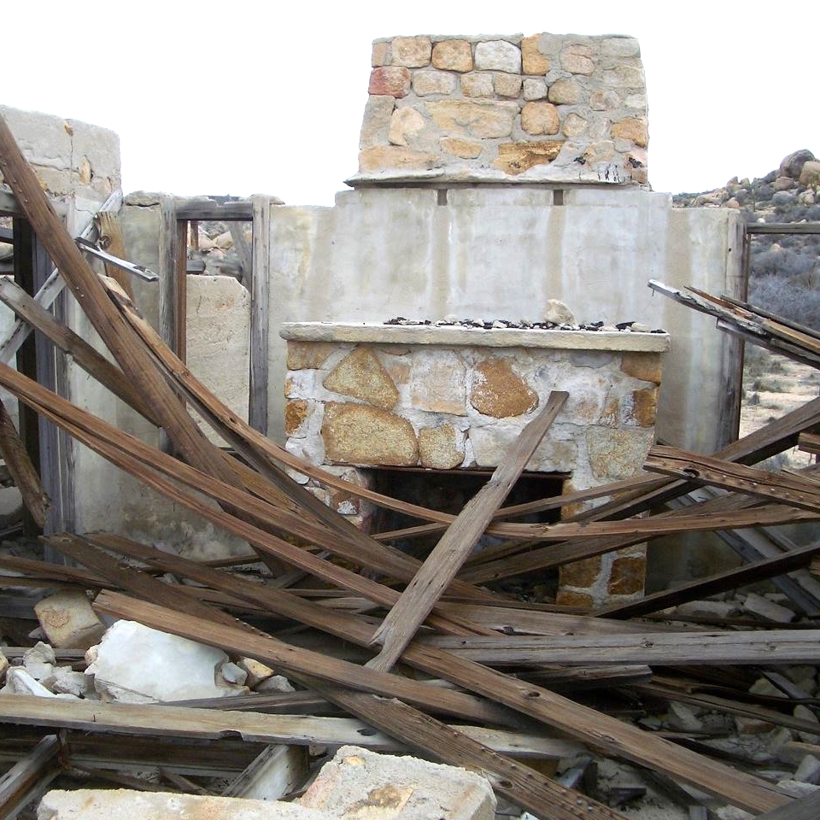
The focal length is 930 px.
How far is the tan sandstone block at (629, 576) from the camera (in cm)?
475.8
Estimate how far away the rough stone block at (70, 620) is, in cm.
440.2
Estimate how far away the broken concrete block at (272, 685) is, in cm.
378.9
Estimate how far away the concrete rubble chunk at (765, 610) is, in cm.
501.6
